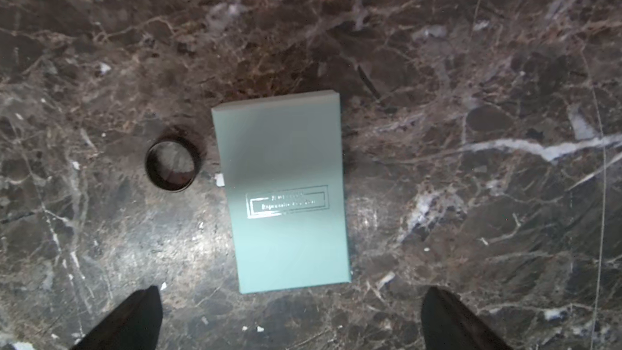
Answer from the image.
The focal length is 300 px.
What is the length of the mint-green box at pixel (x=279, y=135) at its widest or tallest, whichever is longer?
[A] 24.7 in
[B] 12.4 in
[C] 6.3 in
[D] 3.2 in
[D] 3.2 in
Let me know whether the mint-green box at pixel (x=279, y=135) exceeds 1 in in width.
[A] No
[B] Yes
[B] Yes
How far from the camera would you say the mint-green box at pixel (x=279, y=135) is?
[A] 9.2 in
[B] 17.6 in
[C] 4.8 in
[C] 4.8 in
